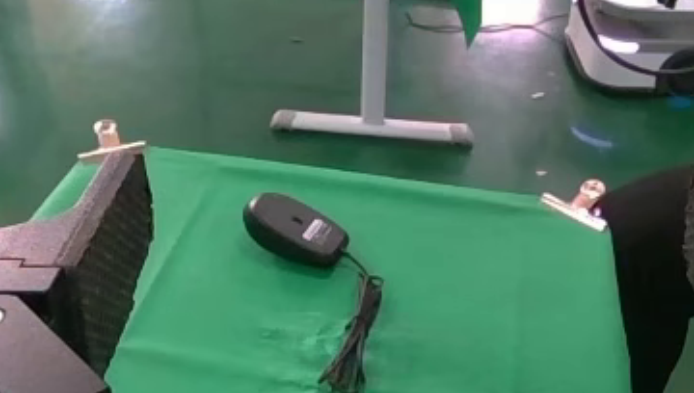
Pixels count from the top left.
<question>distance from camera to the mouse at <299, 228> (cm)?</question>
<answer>about 80 cm</answer>
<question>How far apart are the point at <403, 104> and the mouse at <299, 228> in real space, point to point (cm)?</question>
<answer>about 170 cm</answer>
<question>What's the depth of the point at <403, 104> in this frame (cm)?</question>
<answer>about 246 cm</answer>
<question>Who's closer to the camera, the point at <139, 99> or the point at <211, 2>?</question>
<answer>the point at <139, 99></answer>
